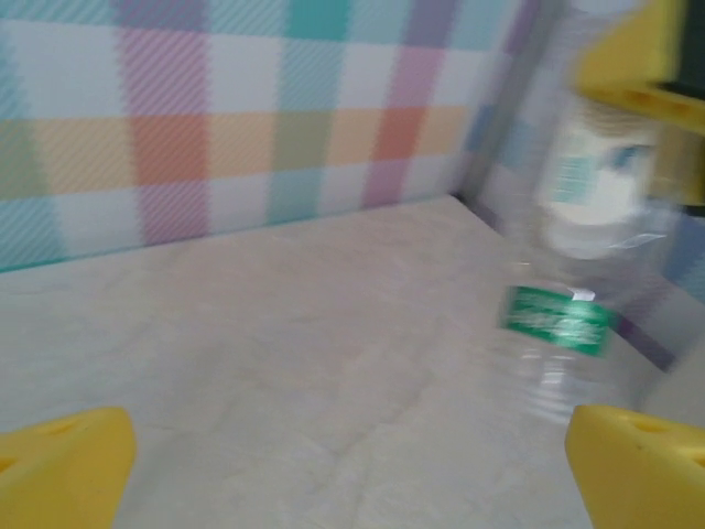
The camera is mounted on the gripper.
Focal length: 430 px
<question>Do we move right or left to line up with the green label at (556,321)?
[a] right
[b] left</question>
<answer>a</answer>
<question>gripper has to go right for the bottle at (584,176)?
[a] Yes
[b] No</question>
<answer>a</answer>
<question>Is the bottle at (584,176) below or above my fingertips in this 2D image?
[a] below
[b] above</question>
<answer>b</answer>
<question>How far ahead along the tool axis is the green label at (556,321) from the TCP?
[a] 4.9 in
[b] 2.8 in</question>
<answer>b</answer>
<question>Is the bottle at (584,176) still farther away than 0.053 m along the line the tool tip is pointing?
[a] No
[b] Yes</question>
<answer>b</answer>
